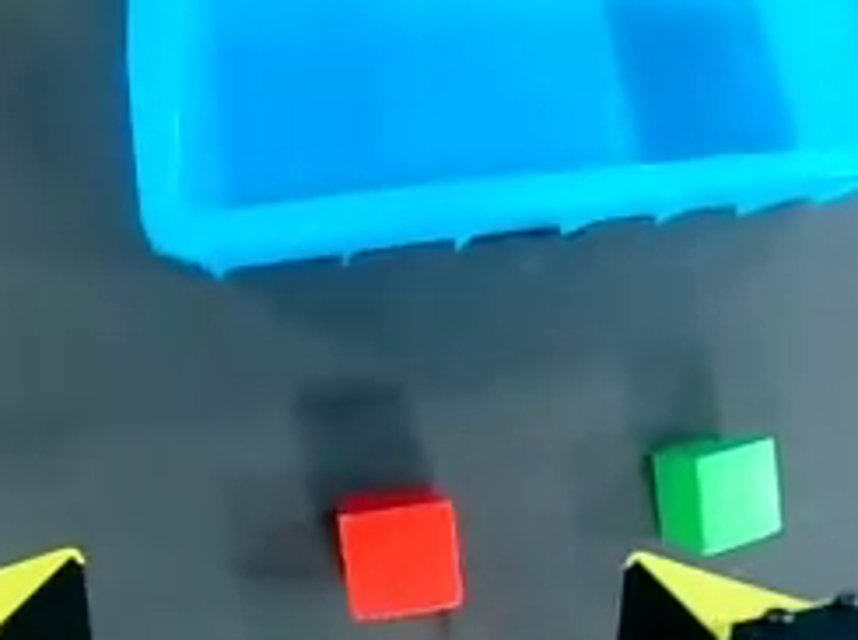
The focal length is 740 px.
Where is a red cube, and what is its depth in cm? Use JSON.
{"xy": [404, 554], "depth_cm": 18.1}
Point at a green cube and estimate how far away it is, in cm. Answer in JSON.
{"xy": [719, 491], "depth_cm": 18.7}
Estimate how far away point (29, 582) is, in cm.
8.8
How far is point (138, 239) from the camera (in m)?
0.22
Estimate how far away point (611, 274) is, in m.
0.22
